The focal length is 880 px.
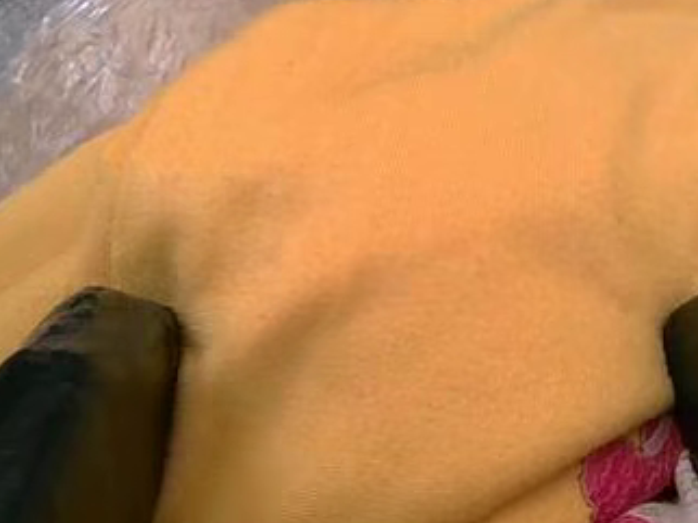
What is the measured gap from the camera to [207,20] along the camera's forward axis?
0.17 m

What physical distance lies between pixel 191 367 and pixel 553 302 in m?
0.04

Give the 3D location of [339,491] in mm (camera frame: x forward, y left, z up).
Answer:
(84, 1, -22)

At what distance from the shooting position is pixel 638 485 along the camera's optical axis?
9.2 centimetres

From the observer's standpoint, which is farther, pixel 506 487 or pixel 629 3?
pixel 629 3

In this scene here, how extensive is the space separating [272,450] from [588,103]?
0.06m

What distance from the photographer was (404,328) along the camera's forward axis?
90 mm

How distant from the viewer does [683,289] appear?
4.04 inches

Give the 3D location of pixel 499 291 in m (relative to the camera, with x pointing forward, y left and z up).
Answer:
(0.092, -0.016, -0.003)

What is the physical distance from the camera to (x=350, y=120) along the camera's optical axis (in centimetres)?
10.0

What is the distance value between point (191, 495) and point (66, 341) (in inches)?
0.83

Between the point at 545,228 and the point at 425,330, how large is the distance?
1.8cm

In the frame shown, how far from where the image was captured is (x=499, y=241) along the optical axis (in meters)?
0.09

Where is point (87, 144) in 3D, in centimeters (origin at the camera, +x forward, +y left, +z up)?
(10.6, 3.1, 1.4)

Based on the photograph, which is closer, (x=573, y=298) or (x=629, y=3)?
(x=573, y=298)

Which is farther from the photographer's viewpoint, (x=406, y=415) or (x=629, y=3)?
(x=629, y=3)

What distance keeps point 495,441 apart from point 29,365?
0.04 m

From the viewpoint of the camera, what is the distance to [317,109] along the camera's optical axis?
0.10m

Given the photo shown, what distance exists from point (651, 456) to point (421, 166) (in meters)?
0.04

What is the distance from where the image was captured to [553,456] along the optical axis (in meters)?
0.09

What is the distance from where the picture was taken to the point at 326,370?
8.9cm
